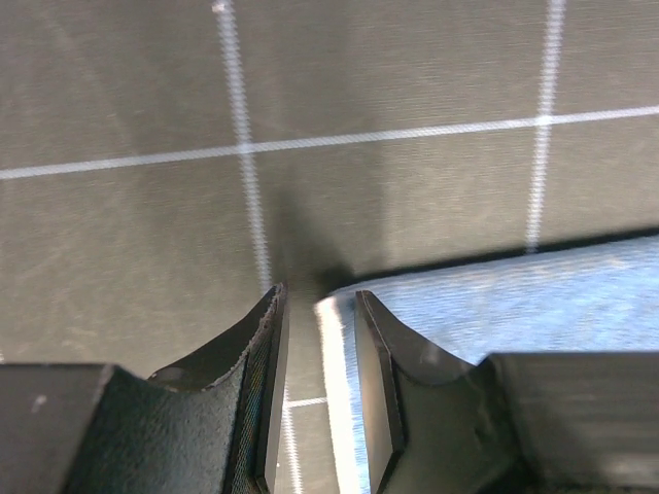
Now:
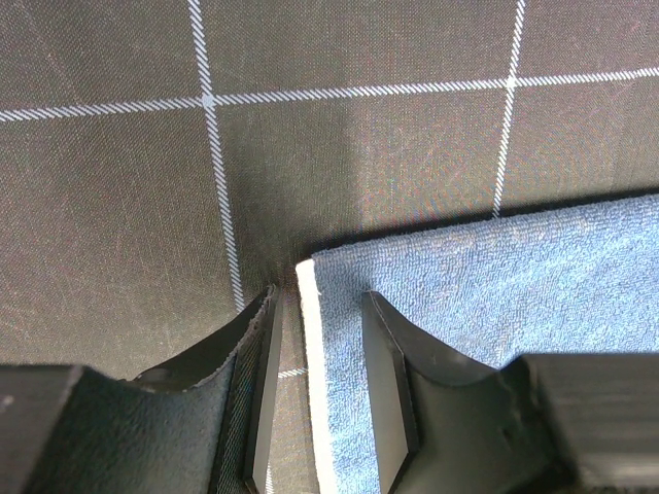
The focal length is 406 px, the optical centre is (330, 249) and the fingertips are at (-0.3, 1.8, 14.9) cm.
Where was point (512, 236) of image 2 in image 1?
[536, 274]
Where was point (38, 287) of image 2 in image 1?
[98, 312]
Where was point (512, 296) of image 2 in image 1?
[542, 336]
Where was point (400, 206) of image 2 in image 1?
[429, 242]
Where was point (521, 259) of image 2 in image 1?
[548, 297]
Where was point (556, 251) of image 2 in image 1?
[588, 289]
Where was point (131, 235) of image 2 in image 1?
[176, 268]
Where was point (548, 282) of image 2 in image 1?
[582, 322]
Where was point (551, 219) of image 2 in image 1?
[580, 257]
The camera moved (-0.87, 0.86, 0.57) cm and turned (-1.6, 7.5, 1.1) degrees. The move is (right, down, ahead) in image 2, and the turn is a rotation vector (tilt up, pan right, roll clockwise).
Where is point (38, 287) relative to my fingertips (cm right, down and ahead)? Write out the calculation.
Match in image 1: (98, 312)
Lens distortion: small
With the camera's turn undone = (98, 312) rotated by (1.6, -7.5, -1.1) degrees = (24, 311)
Disparity in y = 311 - 287 = 24 px
Pixels from centre = 311 - 249 = 62 px
Depth = (focal length · move down - pixels from centre · move ahead) / disparity = (406 · 0.86 - 62 · 0.57) / 24 = (349.16 - 35.34) / 24 = 313.82 / 24 = 13.1 cm
Right of the camera ≈ -9.6 cm
Down from the camera ≈ 1.3 cm
From the fingertips = (right, down, depth) - fingertips = (-9.6, 1.3, 13.1) - (-0.3, 1.8, 14.9) = (-9.3, -0.5, -1.8) cm
Between the fingers? no
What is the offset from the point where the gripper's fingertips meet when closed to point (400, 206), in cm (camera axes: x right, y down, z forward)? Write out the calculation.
Match in image 1: (429, 242)
Lens distortion: small
With the camera's turn undone = (429, 242) rotated by (1.6, -7.5, -1.1) degrees = (374, 230)
Disparity in x = 374 - 400 = -26 px
Pixels from centre = 374 - 330 = 44 px
Depth = (focal length · move right - pixels from centre · move ahead) / disparity = (406 · (-0.87) - 44 · 0.57) / (-26) = (-353.22 - 25.08) / (-26) = -378.3 / (-26) = 14.6 cm
Right of the camera = (x - centre x) · depth / focal length = (400 - 330) · 14.6 / 406 = 2.5 cm
Down from the camera = (y - centre y) · depth / focal length = (206 - 249) · 14.6 / 406 = -1.5 cm
From the fingertips = (right, down, depth) - fingertips = (2.5, -1.5, 14.6) - (-0.3, 1.8, 14.9) = (2.8, -3.3, -0.3) cm
Between the fingers? no
